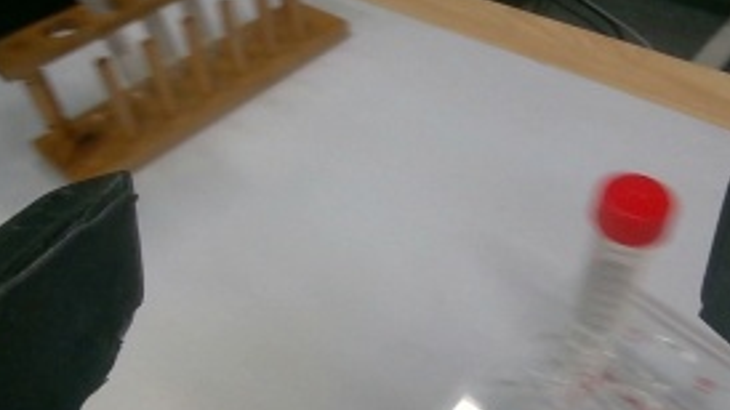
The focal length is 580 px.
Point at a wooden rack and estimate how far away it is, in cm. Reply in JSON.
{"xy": [155, 110], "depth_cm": 39.3}
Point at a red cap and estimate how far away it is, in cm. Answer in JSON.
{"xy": [635, 206], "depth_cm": 15.9}
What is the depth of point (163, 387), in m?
0.26
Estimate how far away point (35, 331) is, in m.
0.06
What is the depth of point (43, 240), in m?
0.07
